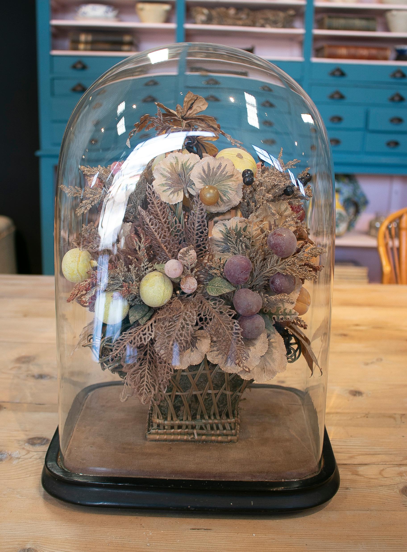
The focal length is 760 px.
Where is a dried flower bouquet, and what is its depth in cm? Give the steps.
Position in the image: (196, 273)
Opposite edges: (188, 436), (199, 97)
Size in the image = sqrt((199 - 188)^2 + (436 - 97)^2) = 339 px
Actual size: about 34.9 cm
Depth = focal length * actual size / size in the image = 760 * 34.9 / 339 = 78.2 cm
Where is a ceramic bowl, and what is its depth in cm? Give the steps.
Position in the image: (96, 11)
Opposite edges: (76, 11), (118, 12)
Size in the image = sqrt((118 - 76)^2 + (12 - 11)^2) = 42 px
Actual size: about 14.6 cm
Depth = focal length * actual size / size in the image = 760 * 14.6 / 42 = 264.2 cm
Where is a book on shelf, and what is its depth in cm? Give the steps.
Position in the image: (353, 52)
Opposite edges: (315, 51), (390, 53)
Size in the image = sqrt((390 - 315)^2 + (53 - 51)^2) = 75 px
Actual size: about 26.8 cm
Depth = focal length * actual size / size in the image = 760 * 26.8 / 75 = 271.6 cm
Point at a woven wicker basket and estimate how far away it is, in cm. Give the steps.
Position in the image: (198, 407)
Opposite edges: (146, 433), (248, 381)
Size in the image = sqrt((248 - 146)^2 + (433 - 381)^2) = 114 px
Actual size: about 12.8 cm
Depth = focal length * actual size / size in the image = 760 * 12.8 / 114 = 85.3 cm
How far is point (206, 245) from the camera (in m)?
0.766
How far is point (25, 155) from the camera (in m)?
3.113
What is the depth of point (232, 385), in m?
0.832
